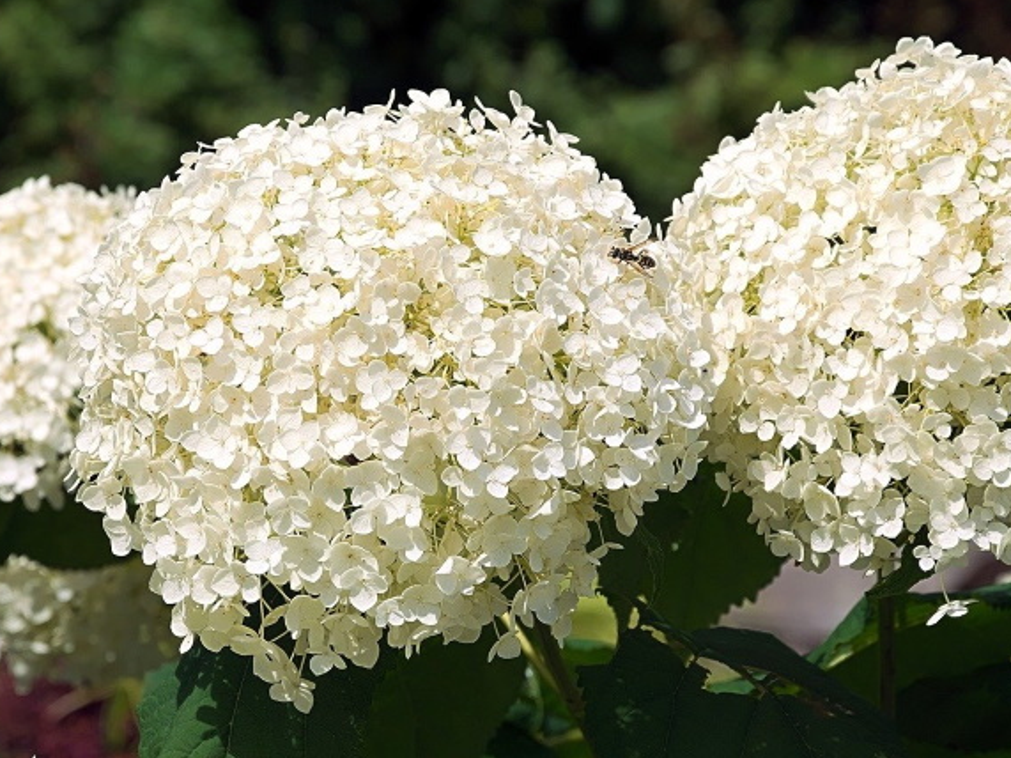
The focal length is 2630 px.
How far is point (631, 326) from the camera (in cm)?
72.5
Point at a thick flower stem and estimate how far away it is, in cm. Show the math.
Position in the image: (886, 654)
Edge pixels: (886, 597), (887, 718)
Apparent size = sqrt((887 - 886)^2 + (718 - 597)^2) = 121 px
True size: about 3.8 cm
Distance from the camera = focal length * true size / apparent size = 2630 * 3.8 / 121 = 82.6 cm
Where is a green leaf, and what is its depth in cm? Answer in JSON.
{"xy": [958, 636], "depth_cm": 89.2}
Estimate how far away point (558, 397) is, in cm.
71.0
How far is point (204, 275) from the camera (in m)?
0.725
